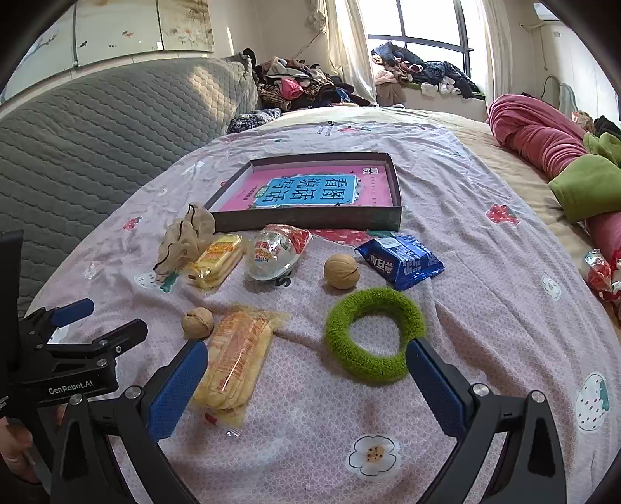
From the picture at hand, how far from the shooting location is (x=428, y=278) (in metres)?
0.206

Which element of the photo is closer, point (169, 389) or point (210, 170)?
point (169, 389)

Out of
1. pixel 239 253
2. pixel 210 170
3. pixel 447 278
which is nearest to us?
pixel 447 278

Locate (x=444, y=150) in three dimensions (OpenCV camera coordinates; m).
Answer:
(0.356, -0.316, 0.490)

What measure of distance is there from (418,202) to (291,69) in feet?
6.484

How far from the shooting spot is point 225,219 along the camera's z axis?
33.6 cm

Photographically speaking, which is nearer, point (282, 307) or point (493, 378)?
point (493, 378)

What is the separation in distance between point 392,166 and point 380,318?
0.311 metres

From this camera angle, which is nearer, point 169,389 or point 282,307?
point 169,389

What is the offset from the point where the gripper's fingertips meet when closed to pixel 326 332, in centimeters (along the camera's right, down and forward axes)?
(1.2, 0.8, 3.9)

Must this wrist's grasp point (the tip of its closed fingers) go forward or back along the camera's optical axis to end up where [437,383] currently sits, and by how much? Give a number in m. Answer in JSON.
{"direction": "back", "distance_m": 0.054}

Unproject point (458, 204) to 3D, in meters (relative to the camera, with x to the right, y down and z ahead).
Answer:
(0.233, -0.105, 0.308)

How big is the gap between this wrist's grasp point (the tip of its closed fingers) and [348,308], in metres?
0.060

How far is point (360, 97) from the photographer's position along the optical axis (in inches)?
69.26

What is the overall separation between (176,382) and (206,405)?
2.73 inches

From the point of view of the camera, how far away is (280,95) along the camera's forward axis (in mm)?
1434

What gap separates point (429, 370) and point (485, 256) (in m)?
0.216

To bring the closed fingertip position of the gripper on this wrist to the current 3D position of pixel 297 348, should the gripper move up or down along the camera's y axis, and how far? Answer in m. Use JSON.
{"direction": "down", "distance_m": 0.024}

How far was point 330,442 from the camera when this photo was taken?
4.84 inches

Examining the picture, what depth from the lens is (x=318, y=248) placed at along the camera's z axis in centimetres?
28.0

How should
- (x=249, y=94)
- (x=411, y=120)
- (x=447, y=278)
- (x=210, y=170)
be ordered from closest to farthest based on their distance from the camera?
1. (x=447, y=278)
2. (x=210, y=170)
3. (x=411, y=120)
4. (x=249, y=94)

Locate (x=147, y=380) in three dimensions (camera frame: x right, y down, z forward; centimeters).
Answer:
(-14.6, 9.9, 16.3)

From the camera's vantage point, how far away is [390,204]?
0.327m

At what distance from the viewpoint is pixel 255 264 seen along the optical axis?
0.735 ft

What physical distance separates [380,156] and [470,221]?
0.791 feet

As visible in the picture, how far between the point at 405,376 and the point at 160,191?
2.243ft

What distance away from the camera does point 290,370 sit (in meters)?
0.164
